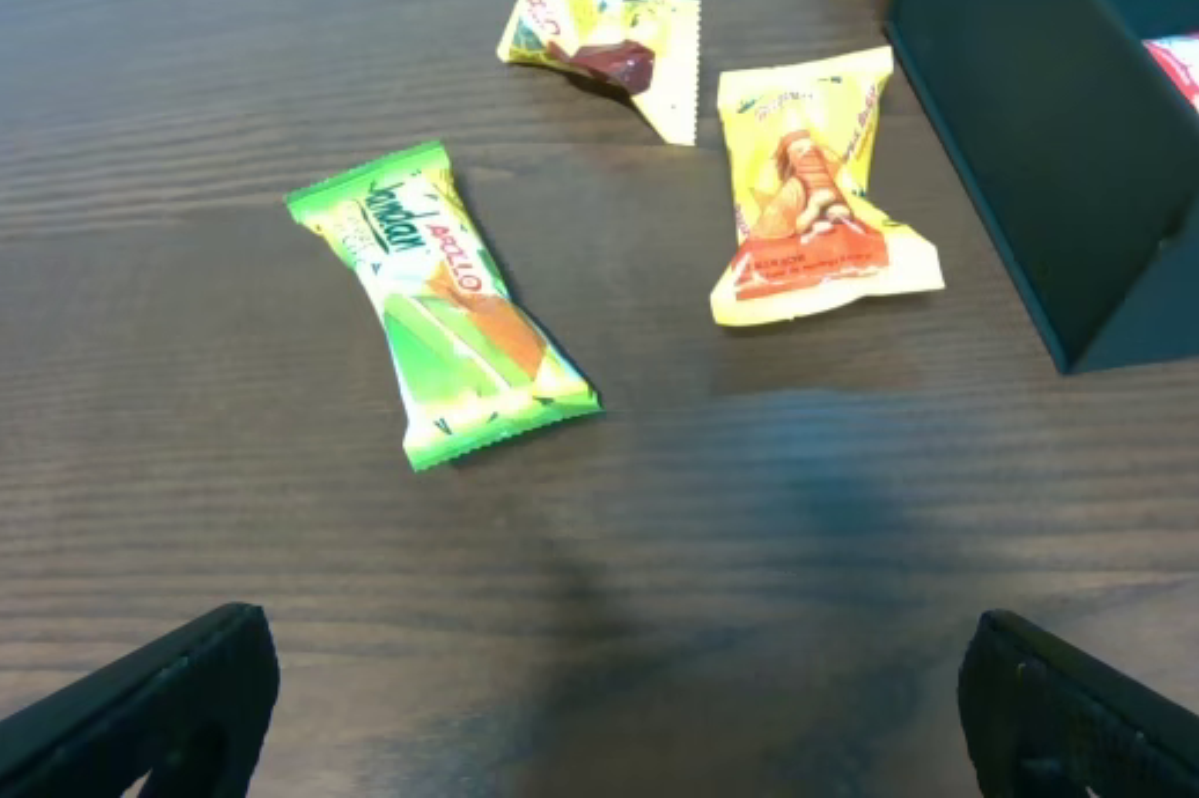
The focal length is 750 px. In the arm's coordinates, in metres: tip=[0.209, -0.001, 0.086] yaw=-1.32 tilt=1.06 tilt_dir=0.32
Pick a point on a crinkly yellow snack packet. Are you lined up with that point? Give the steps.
Crinkly yellow snack packet: pixel (609, 31)
Where the gripper would land if lowered straight down: (655, 764)
Error right in the picture ≈ -0.010 m
Error up in the picture ≈ 0.250 m
Picture right, in the arm's axes = (cos(yaw), sin(yaw)) = (cos(-1.32), sin(-1.32)) = (0.248, -0.969)
Picture up, in the arm's axes = (-sin(yaw), cos(yaw)) = (0.969, 0.248)
Move = error right × picture right + error up × picture up = -0.010 × (0.248, -0.969) + 0.250 × (0.969, 0.248) = (0.240, 0.072) m
New position = tip + move = (0.209, -0.001) + (0.240, 0.072) = (0.449, 0.071) m
Distance to move = √(0.240² + 0.072²) = 0.251 m
Lined up (within 0.02 m)? 0.251 ≥ 0.02, so no
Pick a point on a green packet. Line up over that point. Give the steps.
Green packet: pixel (491, 380)
Where the gripper would land if lowered straight down: (655, 764)
Error right in the picture ≈ -0.043 m
Error up in the picture ≈ 0.095 m
Picture right, in the arm's axes = (cos(yaw), sin(yaw)) = (cos(-1.32), sin(-1.32)) = (0.248, -0.969)
Picture up, in the arm's axes = (-sin(yaw), cos(yaw)) = (0.969, 0.248)
Move = error right × picture right + error up × picture up = -0.043 × (0.248, -0.969) + 0.095 × (0.969, 0.248) = (0.081, 0.065) m
New position = tip + move = (0.209, -0.001) + (0.081, 0.065) = (0.290, 0.064) m
Distance to move = √(0.081² + 0.065²) = 0.104 m
Already lined up (within 0.02 m)? 0.104 ≥ 0.02, so no
